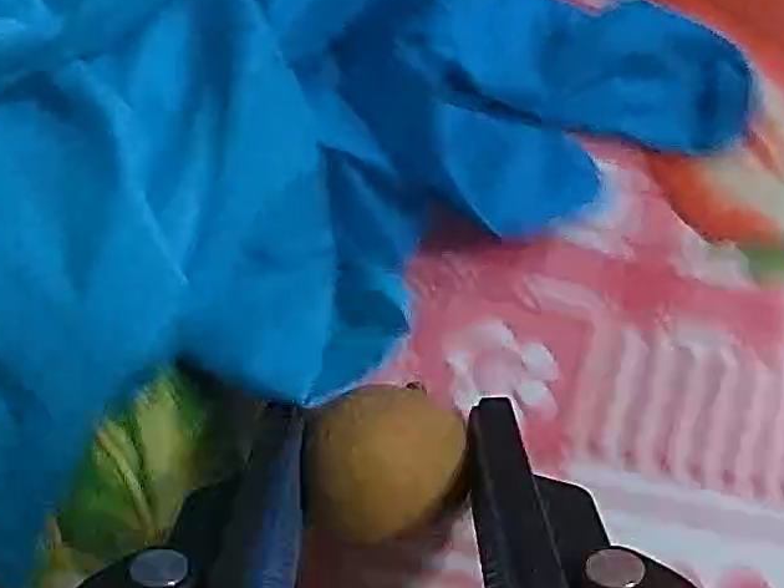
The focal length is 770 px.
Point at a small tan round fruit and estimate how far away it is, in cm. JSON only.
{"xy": [388, 461], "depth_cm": 10.6}
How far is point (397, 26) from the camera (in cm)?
12.6
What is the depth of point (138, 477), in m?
0.13
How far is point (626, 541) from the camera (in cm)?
12.7
